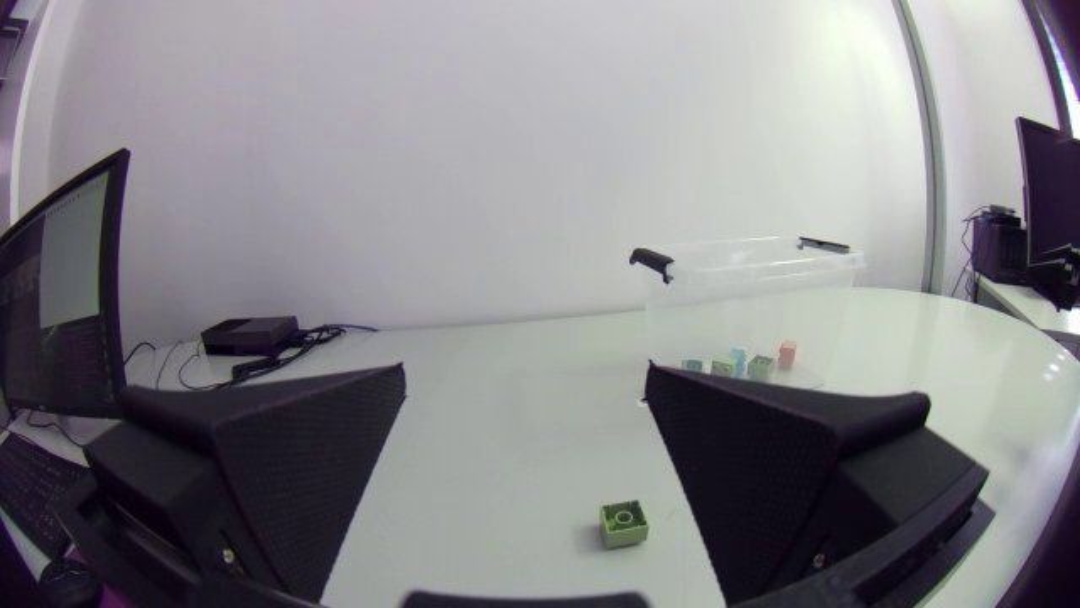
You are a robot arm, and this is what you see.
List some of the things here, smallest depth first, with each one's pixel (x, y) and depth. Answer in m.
1. green toy block: [623, 524]; 0.238 m
2. clear plastic bin: [778, 299]; 0.343 m
3. green toy block: [723, 365]; 0.371 m
4. green toy block: [760, 369]; 0.372 m
5. black rectangular box: [265, 336]; 0.652 m

